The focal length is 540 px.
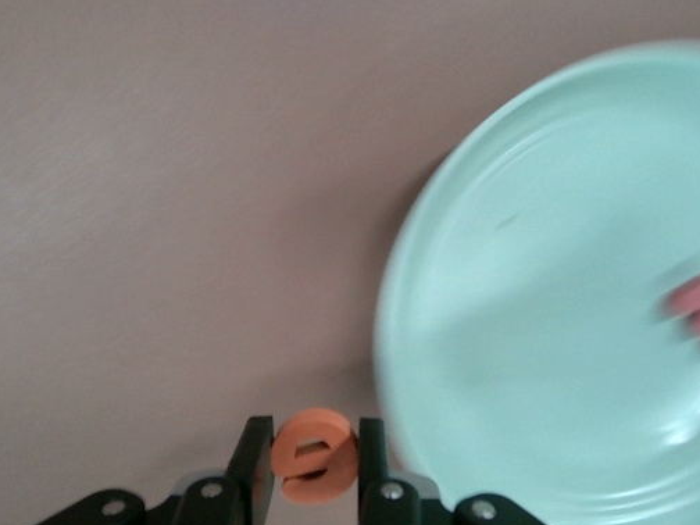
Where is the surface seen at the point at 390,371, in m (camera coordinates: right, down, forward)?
(0.014, 0.038, 0.188)

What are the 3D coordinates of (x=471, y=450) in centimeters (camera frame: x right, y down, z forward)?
(4.8, 7.4, 21.1)

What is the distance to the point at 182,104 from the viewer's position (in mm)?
194

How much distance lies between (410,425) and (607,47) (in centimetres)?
15.9

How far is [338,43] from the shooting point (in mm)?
194

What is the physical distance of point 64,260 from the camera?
0.658 feet

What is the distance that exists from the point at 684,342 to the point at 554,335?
0.055 m

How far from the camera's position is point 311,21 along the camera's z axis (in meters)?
0.192

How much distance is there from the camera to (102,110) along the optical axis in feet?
0.633

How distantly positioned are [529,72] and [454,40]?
1.22 inches

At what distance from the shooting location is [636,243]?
0.207m

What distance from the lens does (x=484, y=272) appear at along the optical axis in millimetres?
204

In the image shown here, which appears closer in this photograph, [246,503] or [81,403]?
[246,503]

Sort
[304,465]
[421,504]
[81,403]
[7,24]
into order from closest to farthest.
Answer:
[421,504]
[304,465]
[7,24]
[81,403]

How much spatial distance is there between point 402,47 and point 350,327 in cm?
10.7

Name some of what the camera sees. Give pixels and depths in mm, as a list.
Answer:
- green plate [557, 270]: 207 mm

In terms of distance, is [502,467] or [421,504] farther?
[502,467]

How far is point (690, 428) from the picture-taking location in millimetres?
222
